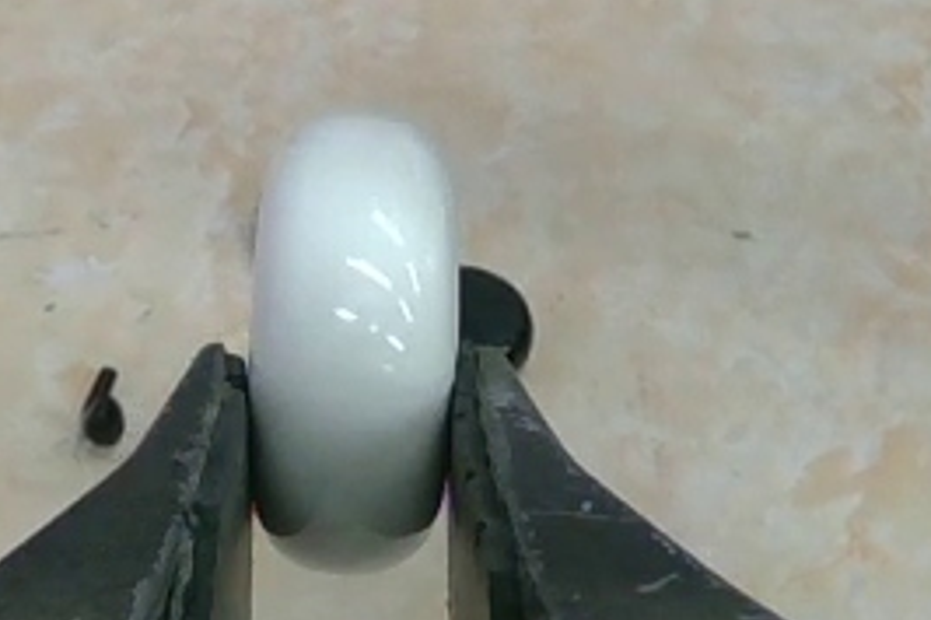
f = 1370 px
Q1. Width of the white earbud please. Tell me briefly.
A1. Approximately 1.9 cm.

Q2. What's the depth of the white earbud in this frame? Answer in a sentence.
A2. Its depth is about 12.6 cm.

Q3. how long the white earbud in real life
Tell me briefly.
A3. 4.5 cm end to end.

